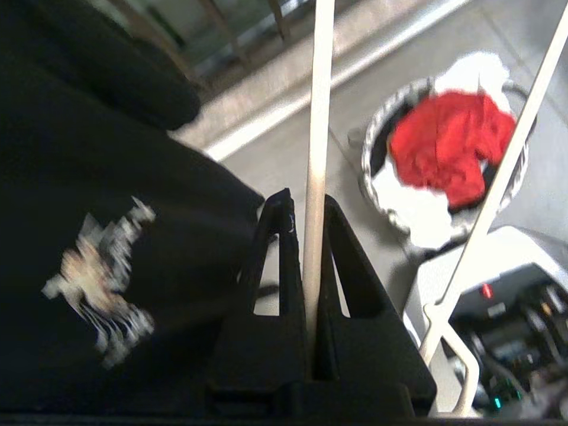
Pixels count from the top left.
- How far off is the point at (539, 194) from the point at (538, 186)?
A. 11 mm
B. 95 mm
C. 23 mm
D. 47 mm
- C
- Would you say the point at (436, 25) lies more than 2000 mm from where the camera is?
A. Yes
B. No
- B
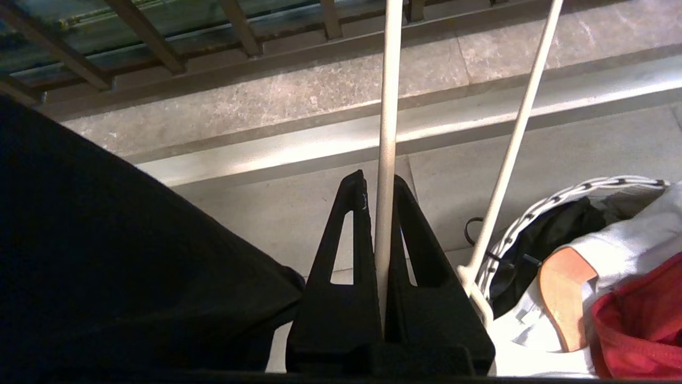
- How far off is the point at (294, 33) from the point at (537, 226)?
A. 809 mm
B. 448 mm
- B
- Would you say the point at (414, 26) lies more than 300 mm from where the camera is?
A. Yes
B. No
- A
